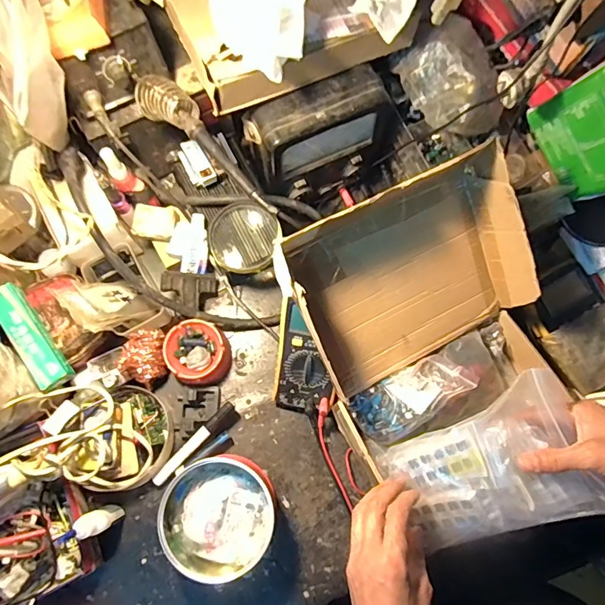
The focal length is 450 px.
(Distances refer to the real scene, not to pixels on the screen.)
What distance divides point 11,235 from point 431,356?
533 mm

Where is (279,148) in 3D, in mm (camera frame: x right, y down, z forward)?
(-27, -178, 538)

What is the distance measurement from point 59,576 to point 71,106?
0.57 m

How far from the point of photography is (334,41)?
0.50 m

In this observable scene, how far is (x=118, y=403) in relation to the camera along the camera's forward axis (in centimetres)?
58.3

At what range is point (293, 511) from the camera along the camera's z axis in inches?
22.58

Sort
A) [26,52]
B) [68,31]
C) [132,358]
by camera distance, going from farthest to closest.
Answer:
[132,358] > [68,31] > [26,52]

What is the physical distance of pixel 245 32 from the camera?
469 mm

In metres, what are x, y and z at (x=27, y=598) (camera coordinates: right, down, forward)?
(-0.325, 0.350, 0.507)

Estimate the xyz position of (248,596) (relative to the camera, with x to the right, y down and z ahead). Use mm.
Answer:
(-68, 368, 545)

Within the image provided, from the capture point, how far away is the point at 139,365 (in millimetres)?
575

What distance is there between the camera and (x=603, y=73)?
465 mm

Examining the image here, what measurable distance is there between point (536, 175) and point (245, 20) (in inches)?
16.06

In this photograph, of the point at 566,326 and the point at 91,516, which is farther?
the point at 566,326

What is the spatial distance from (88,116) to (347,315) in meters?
0.39

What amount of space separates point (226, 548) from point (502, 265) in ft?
1.54

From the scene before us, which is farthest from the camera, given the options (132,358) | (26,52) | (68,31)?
(132,358)

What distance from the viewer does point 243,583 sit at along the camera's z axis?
0.55m

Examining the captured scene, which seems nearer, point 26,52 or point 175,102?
point 26,52

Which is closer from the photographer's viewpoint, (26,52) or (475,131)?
(26,52)

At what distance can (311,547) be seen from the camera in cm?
56.0

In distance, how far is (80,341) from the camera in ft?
1.91

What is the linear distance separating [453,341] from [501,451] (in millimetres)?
150
